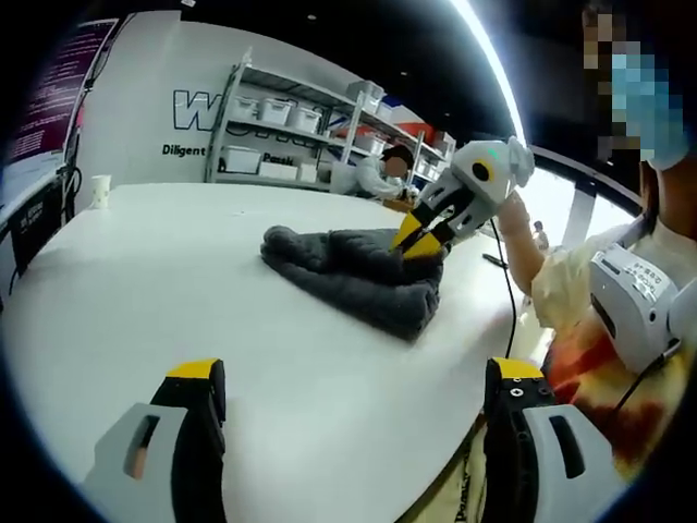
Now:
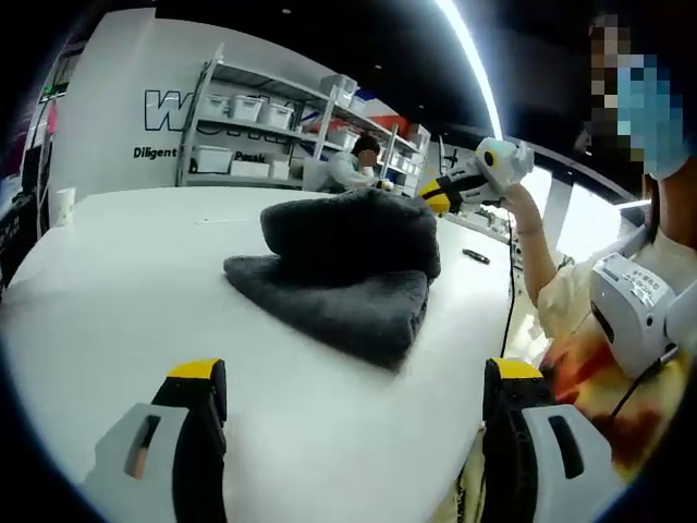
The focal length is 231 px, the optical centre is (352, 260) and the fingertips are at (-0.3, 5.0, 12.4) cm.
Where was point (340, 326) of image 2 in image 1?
[364, 300]
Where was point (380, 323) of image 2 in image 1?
[399, 296]
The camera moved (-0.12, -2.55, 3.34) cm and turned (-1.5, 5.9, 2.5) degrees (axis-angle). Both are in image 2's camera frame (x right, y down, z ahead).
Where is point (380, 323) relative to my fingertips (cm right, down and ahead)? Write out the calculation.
In image 1: (399, 296)
Lens distortion: small
Without the rotation = (399, 296) rotated by (1.5, -5.9, -2.5) degrees = (376, 288)
Shift in y = 288 − 323 = -35 px
Pixels from centre = 288 − 260 = 28 px
Depth = (focal length × move down − pixels from centre × move ahead) / shift = (231 × (-2.55) − 28 × 3.34) / (-35) = (-589.05 − 93.52) / (-35) = -682.57 / (-35) = 19.5 cm
Right of the camera = (x − centre x) × depth / focal length = (380 − 352) × 19.5 / 231 = 2.4 cm
Down from the camera = (y − centre y) × depth / focal length = (323 − 260) × 19.5 / 231 = 5.3 cm
From the fingertips = (right, down, depth) − fingertips = (2.4, 5.3, 19.5) − (-0.3, 5.0, 12.4) = (2.7, 0.3, 7.1) cm
Would closing now pinch that exact spot? no
